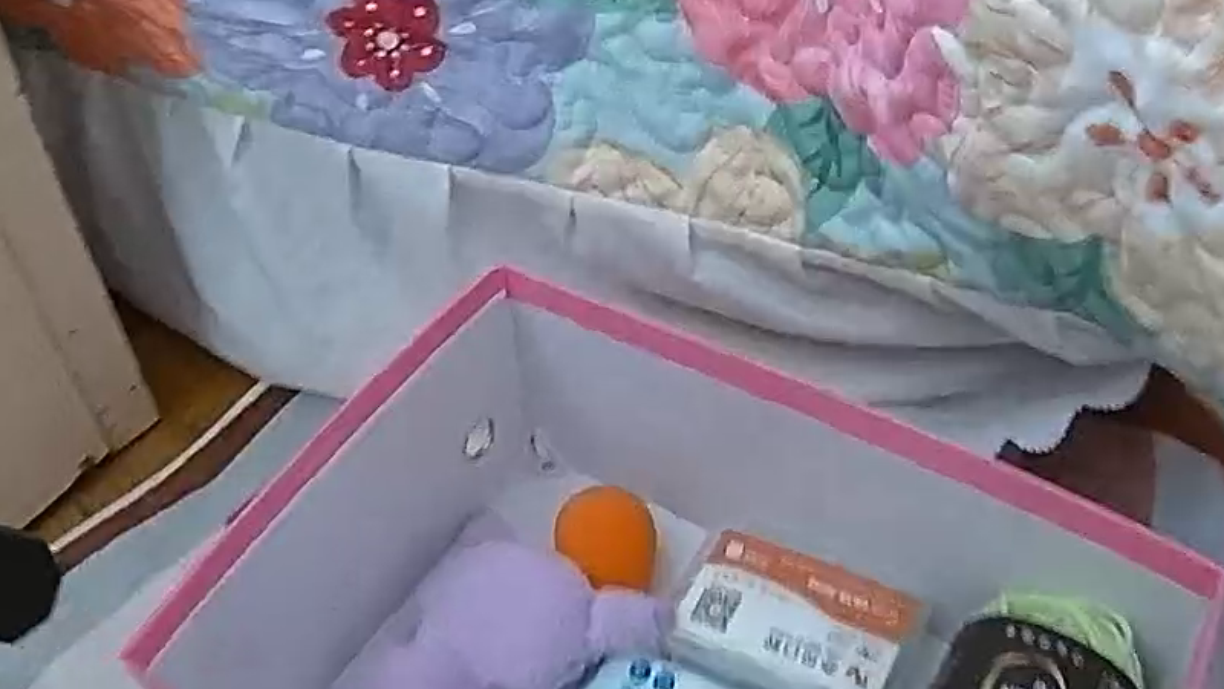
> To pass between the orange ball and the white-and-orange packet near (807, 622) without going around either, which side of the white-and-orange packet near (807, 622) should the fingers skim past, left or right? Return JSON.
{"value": "left"}
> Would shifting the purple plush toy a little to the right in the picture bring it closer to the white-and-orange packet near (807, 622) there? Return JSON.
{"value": "yes"}
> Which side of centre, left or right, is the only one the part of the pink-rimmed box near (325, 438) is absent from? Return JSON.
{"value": "right"}
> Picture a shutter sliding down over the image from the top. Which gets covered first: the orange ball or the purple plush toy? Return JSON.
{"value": "the orange ball"}
